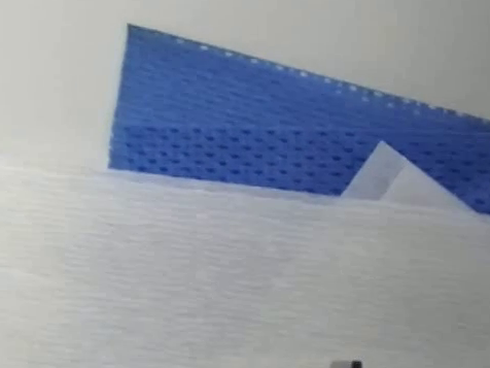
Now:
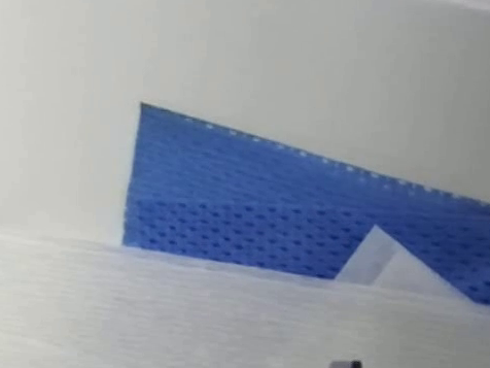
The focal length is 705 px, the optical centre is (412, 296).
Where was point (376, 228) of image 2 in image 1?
[382, 145]
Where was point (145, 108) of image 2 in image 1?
[133, 30]
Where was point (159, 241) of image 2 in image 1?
[149, 168]
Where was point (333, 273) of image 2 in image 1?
[338, 191]
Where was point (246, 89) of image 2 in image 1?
[243, 8]
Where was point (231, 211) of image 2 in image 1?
[227, 135]
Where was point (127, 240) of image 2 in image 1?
[115, 167]
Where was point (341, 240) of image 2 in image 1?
[343, 161]
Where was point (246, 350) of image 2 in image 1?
[250, 271]
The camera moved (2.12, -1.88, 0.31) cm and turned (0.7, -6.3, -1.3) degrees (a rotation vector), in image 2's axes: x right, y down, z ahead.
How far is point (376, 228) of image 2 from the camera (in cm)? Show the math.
Match in image 1: (382, 145)
Lens distortion: small
Without the rotation = (382, 145) rotated by (-0.7, 6.3, 1.3) degrees = (463, 154)
Shift in x = 463 - 376 = 87 px
Pixels from centre = 463 - 412 = 51 px
Depth = (focal length * move right - pixels from centre * move ahead) / shift = (705 * 2.12 - 51 * 0.31) / 87 = (1494.6 - 15.81) / 87 = 1478.79 / 87 = 17.0 cm
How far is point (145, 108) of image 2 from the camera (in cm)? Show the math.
Match in image 1: (133, 30)
Lens distortion: small
Without the rotation = (133, 30) rotated by (-0.7, 6.3, 1.3) degrees = (226, 44)
Shift in x = 226 - 145 = 81 px
Pixels from centre = 226 - 412 = -186 px
Depth = (focal length * move right - pixels from centre * move ahead) / shift = (705 * 2.12 - (-186) * 0.31) / 81 = (1494.6 - (-57.66)) / 81 = 1552.26 / 81 = 19.2 cm
